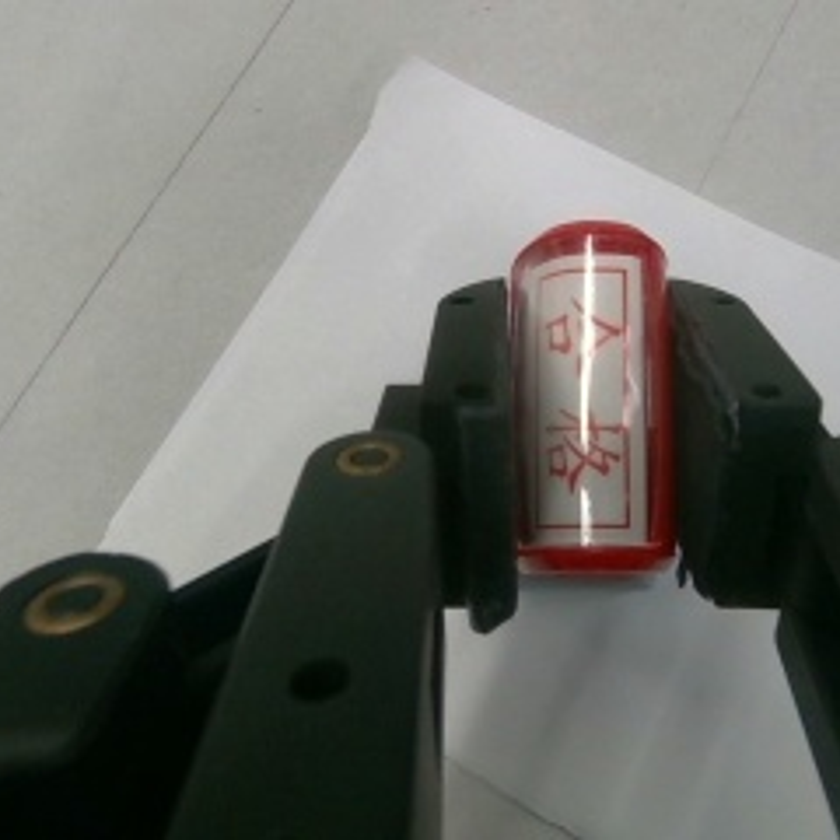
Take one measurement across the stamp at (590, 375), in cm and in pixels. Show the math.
Actual size ≈ 4.9 cm
Edges: (586, 221), (597, 575)
Size in pixels = √((597 − 586)² + (575 − 221)²) = 354 px
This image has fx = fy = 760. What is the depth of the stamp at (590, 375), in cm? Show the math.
Distance from the camera = focal length × actual size ÷ size in pixels = 760 × 4.9 ÷ 354 = 10.5 cm
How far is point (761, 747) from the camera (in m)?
0.121
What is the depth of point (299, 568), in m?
0.064
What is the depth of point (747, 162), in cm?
14.5
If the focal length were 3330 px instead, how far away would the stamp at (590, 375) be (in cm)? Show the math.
Distance from the camera = focal length × actual size ÷ size in pixels = 3330 × 4.9 ÷ 354 = 46.1 cm
